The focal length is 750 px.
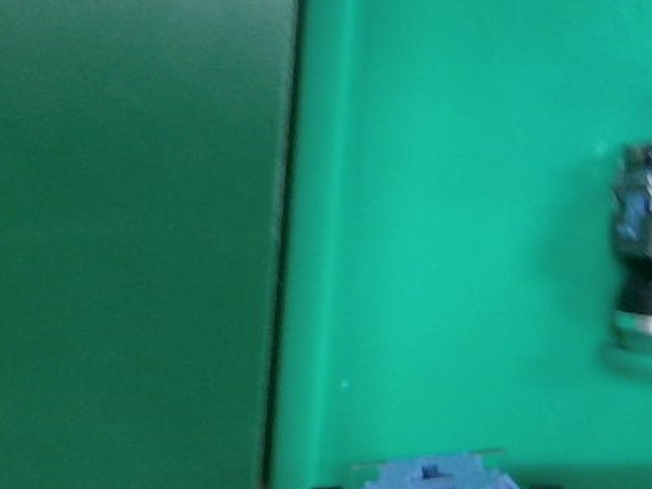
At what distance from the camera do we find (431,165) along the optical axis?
25.6cm

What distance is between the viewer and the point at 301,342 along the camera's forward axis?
23.4cm

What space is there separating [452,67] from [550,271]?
80mm

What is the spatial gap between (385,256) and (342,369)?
42 mm

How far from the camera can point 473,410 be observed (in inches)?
10.55

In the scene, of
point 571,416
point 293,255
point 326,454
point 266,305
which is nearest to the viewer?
point 266,305

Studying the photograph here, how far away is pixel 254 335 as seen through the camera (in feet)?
0.601

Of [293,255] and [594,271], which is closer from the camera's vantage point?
[293,255]

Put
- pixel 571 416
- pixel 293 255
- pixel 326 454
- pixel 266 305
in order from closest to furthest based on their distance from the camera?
pixel 266 305 → pixel 293 255 → pixel 326 454 → pixel 571 416

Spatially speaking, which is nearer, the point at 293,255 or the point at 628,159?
the point at 293,255

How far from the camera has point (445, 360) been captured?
265mm

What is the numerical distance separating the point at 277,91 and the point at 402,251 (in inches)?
3.88

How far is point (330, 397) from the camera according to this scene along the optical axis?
24.9 cm

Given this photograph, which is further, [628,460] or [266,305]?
[628,460]

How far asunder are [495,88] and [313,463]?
0.458 ft

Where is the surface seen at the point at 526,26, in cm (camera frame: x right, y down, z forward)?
(6.8, -7.4, 25.2)

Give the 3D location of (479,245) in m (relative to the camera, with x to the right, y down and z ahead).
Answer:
(0.054, 0.000, 0.261)

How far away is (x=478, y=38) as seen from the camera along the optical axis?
25.1cm

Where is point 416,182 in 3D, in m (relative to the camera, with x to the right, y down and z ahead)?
(0.031, -0.021, 0.256)

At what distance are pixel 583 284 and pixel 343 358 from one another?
9.1 centimetres

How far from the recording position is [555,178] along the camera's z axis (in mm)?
260

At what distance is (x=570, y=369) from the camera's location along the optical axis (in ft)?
0.884
